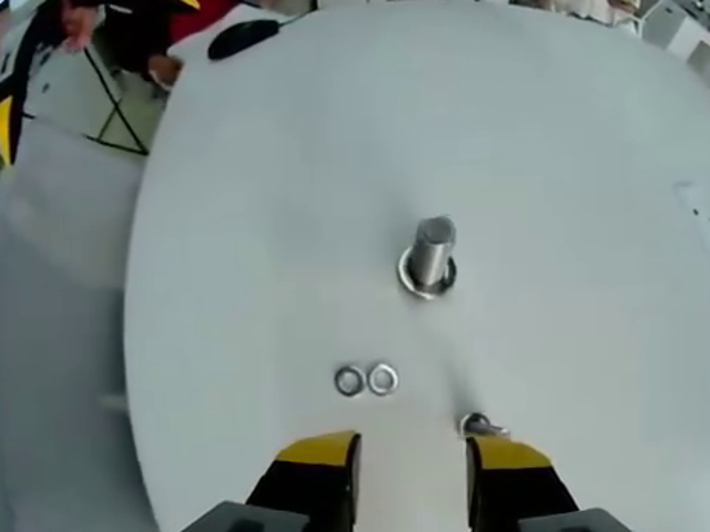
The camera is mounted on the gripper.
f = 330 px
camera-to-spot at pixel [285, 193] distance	24.9 cm
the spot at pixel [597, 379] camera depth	16.7 cm
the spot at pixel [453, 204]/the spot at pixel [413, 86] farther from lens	The spot at pixel [413, 86]
